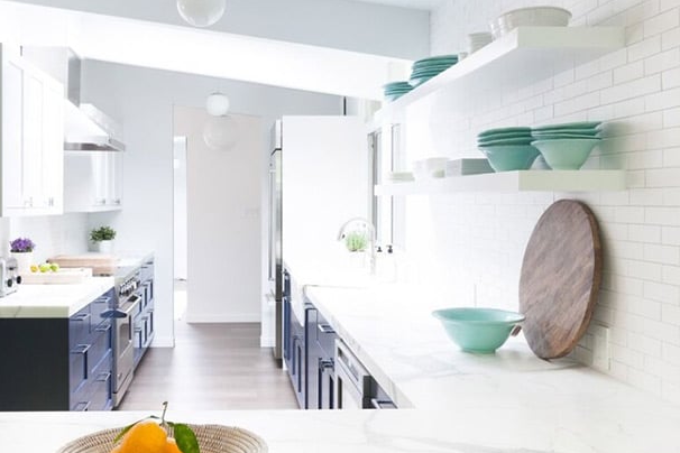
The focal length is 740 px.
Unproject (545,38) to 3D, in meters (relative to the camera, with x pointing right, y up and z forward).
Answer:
(0.57, 0.53, 2.15)

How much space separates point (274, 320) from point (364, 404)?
4795 millimetres

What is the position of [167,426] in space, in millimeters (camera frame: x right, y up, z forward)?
(-312, -362, 1318)

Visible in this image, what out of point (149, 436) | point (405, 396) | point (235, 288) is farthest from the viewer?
point (235, 288)

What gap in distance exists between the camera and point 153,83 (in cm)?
752

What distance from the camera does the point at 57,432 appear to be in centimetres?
162

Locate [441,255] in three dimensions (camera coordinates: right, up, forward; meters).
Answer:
(0.53, -0.15, 4.04)

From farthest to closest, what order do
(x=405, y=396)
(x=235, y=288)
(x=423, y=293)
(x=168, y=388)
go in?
1. (x=235, y=288)
2. (x=168, y=388)
3. (x=423, y=293)
4. (x=405, y=396)

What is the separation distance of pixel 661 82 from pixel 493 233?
128 cm

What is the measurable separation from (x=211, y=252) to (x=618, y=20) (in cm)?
721

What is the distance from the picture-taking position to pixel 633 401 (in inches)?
80.8

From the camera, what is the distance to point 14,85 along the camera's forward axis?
11.6ft

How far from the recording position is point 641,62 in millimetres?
2168

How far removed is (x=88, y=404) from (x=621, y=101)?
304 cm

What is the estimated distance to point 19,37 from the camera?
4708 millimetres

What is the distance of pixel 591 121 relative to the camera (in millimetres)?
2422

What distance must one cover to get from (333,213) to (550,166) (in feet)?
14.0

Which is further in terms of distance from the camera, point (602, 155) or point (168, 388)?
point (168, 388)

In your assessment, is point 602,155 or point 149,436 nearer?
point 149,436

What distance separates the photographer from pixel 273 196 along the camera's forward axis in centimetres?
688

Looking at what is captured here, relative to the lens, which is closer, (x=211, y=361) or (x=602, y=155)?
(x=602, y=155)

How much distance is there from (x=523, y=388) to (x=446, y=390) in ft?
0.75

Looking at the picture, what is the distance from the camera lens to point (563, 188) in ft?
7.27
